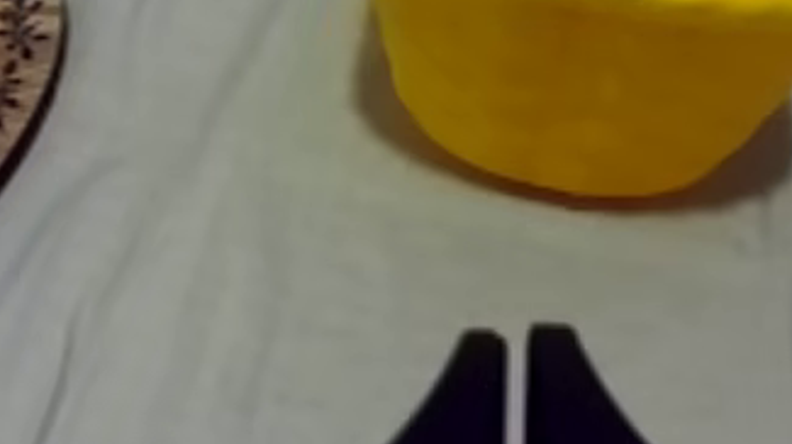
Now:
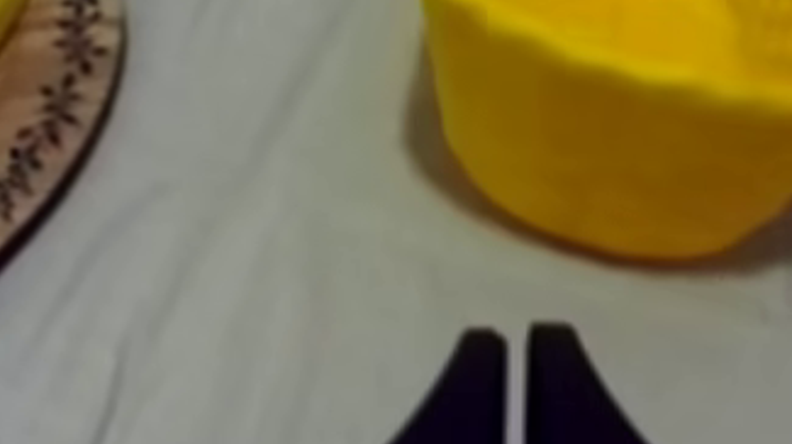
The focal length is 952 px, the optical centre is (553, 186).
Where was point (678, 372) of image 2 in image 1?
[656, 312]
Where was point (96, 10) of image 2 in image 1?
[36, 1]
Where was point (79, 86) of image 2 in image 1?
[21, 71]
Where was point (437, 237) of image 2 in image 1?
[393, 194]
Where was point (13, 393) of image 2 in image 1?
out of view
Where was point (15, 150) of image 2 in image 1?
out of view
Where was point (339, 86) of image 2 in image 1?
[285, 56]
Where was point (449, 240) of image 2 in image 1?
[406, 195]
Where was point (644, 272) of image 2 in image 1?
[612, 215]
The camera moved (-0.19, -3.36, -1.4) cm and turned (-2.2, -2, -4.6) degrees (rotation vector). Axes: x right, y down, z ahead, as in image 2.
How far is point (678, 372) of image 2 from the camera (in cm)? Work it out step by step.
In image 1: (656, 312)
Lens distortion: small
Corrected for the turn = (656, 312) rotated by (2.2, 2, 4.6) degrees = (680, 285)
Disparity in y = 285 − 372 = -87 px
Pixels from centre = 285 − 186 = 99 px
Depth = (focal length × move down − pixels from centre × move ahead) ÷ disparity = (952 × (-3.36) − 99 × (-1.4)) ÷ (-87) = (-3198.72 − (-138.6)) ÷ (-87) = -3060.12 ÷ (-87) = 35.2 cm
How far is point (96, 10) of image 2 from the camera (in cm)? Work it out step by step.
In image 1: (36, 1)
Lens distortion: too large to triangulate
Estimated depth ≈ 37.3 cm
